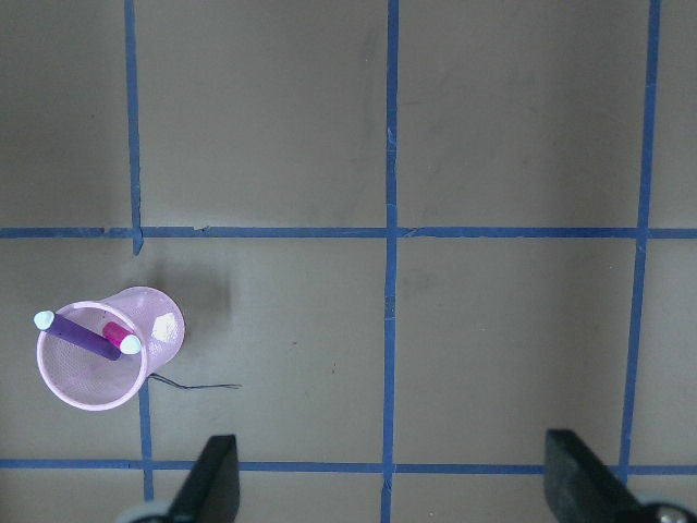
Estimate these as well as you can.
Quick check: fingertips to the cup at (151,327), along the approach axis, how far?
28.0 cm.

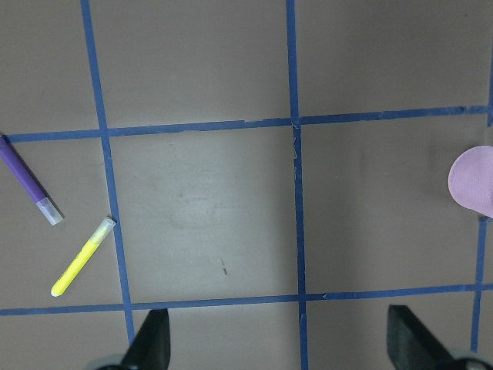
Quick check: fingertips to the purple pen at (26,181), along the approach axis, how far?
29.8 cm.

